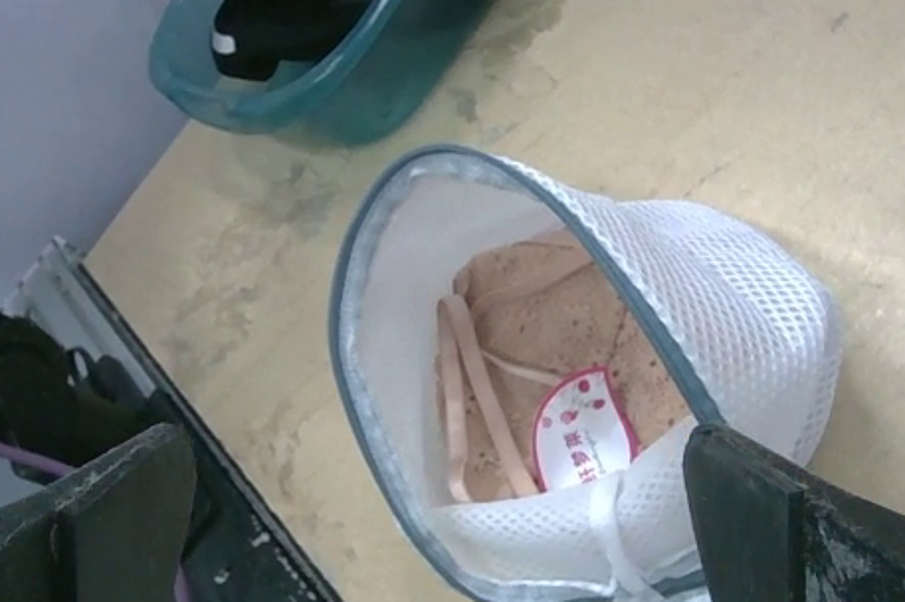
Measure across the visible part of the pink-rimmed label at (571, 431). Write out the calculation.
True size ≈ 3.7 cm
Opposite edges: (536, 445), (623, 412)
Size in the image = √((623 − 536)² + (445 − 412)²) = 93 px
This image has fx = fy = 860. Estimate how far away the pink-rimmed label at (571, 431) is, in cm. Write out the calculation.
Distance = focal length × true size / size in the image = 860 × 3.7 / 93 = 34.2 cm
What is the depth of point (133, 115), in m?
0.745
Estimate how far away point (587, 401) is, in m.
0.341
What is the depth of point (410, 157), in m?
0.297
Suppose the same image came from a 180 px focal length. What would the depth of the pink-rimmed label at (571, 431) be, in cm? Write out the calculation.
Distance = focal length × true size / size in the image = 180 × 3.7 / 93 = 7.2 cm
